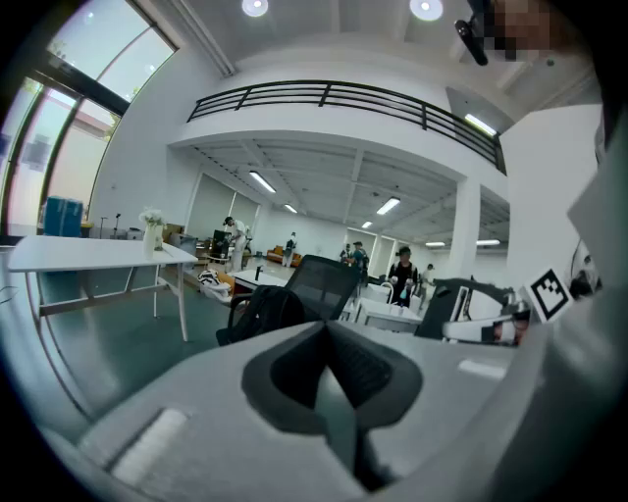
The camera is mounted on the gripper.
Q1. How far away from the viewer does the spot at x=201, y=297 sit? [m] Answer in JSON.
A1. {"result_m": 1.680}

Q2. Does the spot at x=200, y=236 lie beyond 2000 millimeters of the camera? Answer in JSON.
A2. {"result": true}

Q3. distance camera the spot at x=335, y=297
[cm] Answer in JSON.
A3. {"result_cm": 81.6}

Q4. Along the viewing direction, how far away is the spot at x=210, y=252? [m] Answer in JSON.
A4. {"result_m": 3.969}

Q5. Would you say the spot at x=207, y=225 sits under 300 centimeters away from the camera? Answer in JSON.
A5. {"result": false}

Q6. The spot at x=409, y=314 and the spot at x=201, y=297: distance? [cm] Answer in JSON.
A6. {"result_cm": 275.1}

